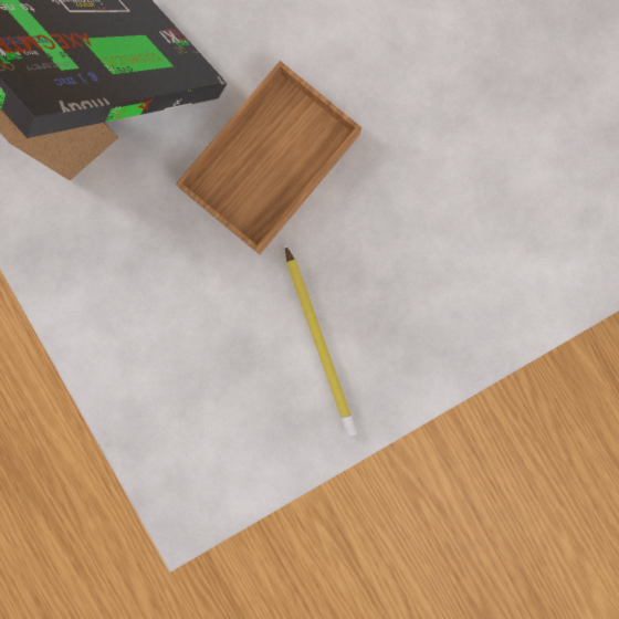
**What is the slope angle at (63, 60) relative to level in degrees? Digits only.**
49

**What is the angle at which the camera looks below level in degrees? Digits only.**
88

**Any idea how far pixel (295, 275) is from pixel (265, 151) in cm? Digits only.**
9.3

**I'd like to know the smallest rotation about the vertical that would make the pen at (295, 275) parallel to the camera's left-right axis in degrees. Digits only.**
70

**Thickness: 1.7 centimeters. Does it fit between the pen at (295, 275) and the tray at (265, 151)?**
no

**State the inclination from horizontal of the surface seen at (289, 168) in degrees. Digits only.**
0

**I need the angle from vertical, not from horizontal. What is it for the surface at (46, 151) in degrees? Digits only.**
0

